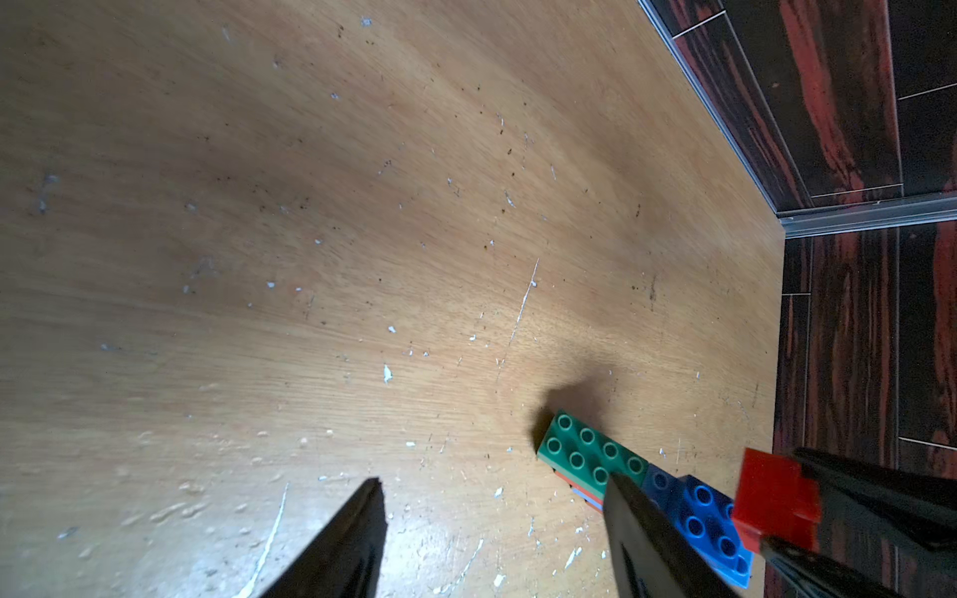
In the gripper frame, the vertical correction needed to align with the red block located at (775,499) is 2.0 inches down.
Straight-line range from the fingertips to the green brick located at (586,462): 5.6 inches.
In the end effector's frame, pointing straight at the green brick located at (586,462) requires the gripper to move down.
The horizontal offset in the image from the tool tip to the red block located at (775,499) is 4.9 inches to the right.
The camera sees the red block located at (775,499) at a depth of 5.8 inches.
